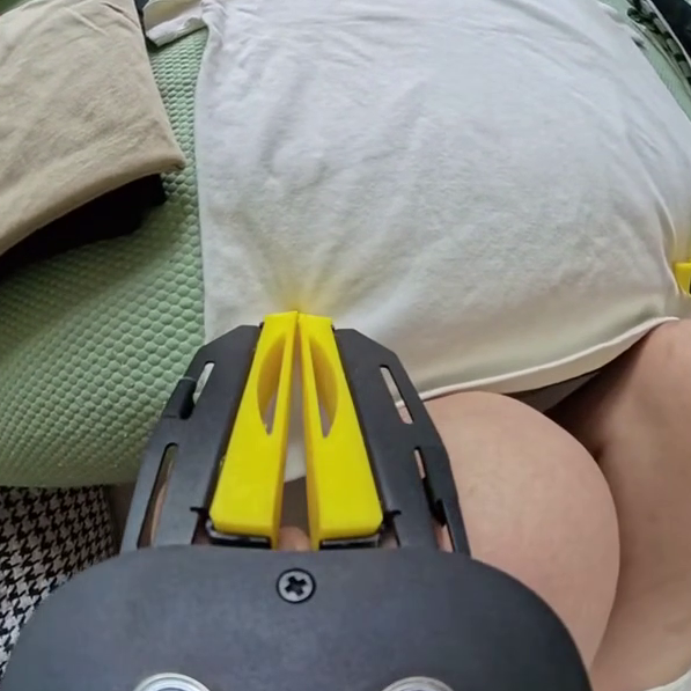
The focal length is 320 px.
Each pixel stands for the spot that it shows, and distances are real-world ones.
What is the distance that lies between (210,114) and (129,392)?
197mm

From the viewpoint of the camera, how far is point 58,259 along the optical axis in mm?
166

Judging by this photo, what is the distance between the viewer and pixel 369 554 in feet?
0.173

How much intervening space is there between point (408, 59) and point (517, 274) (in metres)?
0.185

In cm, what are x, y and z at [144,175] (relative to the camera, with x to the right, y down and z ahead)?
(-11.5, -10.0, 15.1)

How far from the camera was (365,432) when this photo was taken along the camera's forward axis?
0.083m

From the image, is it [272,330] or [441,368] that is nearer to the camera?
[272,330]

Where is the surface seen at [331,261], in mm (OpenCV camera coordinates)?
(-7, -45, 170)

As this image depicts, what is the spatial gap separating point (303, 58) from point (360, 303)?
20.1 cm

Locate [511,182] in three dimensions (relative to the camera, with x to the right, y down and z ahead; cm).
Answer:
(10.5, -9.8, 17.4)

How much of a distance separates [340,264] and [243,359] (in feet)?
0.301

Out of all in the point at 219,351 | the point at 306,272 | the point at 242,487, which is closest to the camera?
the point at 242,487

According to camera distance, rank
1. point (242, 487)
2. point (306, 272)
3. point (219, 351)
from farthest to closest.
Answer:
point (306, 272), point (219, 351), point (242, 487)

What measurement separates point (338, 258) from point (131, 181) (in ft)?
0.431

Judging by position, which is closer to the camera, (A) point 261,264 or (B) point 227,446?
(B) point 227,446

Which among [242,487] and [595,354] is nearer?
[242,487]

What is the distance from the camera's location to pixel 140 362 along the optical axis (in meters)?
0.168

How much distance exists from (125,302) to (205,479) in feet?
0.516

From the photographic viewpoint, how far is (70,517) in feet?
1.350

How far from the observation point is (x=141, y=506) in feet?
0.191

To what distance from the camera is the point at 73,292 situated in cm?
16.5

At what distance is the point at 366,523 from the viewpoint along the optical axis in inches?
2.56

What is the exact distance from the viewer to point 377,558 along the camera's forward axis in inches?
2.07
